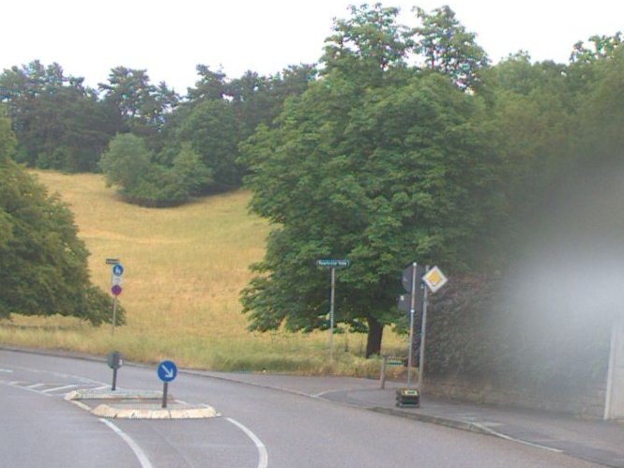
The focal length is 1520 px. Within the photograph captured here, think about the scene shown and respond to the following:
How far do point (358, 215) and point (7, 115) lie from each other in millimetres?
32982

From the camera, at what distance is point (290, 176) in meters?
55.9

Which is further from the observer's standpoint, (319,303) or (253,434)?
(319,303)

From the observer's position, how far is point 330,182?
55095 millimetres

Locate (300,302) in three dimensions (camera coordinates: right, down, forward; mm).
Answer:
(-426, 2481, 57572)

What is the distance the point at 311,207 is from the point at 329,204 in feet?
2.75

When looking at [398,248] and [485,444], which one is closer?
[485,444]

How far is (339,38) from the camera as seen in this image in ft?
199

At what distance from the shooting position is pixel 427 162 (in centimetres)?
5545

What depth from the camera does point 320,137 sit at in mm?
55891

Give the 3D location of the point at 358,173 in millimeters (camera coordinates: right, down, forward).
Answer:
(1862, -2245, 60384)

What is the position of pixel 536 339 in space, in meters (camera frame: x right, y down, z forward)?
(4.62, 2.05, 30.96)

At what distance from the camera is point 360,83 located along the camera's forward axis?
59137mm

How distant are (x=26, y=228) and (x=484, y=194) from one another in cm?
3122

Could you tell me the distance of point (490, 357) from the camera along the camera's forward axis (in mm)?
33843

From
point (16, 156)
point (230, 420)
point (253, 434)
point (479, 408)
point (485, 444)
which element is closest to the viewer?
point (485, 444)

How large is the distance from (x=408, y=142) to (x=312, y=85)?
5.14 metres

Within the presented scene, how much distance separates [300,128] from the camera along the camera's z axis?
5917 centimetres

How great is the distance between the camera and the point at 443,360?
3741cm

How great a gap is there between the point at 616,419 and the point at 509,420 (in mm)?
2052

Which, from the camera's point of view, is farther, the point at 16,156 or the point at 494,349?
the point at 16,156

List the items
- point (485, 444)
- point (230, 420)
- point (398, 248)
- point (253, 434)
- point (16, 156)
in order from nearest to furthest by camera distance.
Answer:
point (485, 444), point (253, 434), point (230, 420), point (398, 248), point (16, 156)

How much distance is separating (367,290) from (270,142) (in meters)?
7.44
